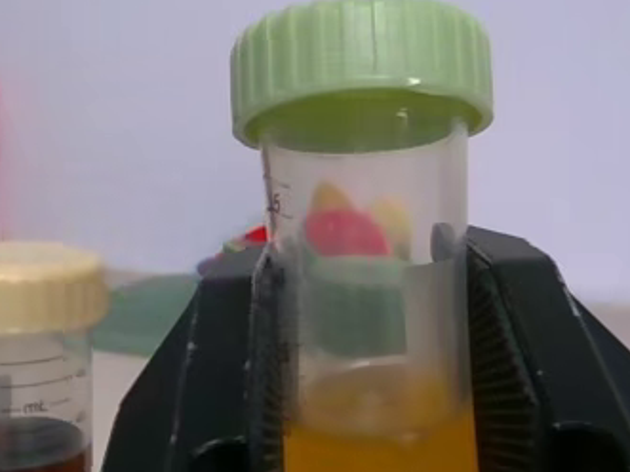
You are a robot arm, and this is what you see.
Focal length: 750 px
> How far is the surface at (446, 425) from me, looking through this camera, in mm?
Roughly 94 mm.
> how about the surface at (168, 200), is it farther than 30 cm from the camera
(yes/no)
yes
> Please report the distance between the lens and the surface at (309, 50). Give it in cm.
Around 8.5 cm.
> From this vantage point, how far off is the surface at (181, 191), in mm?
Estimated at 679 mm.
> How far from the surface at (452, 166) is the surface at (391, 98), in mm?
About 12 mm.
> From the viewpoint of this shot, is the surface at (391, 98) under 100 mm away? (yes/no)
yes
